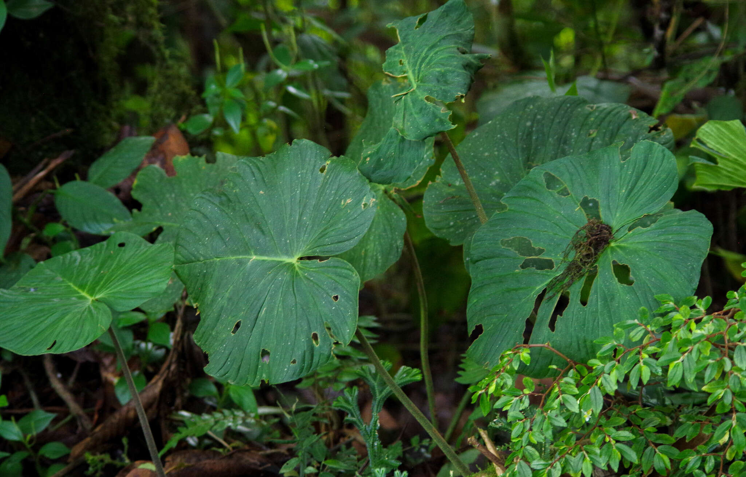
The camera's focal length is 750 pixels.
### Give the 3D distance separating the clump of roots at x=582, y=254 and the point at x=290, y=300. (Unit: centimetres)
approx. 39.9cm

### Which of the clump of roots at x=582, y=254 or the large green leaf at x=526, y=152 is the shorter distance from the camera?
the clump of roots

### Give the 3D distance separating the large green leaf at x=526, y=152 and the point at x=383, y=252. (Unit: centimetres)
approx. 28.4cm

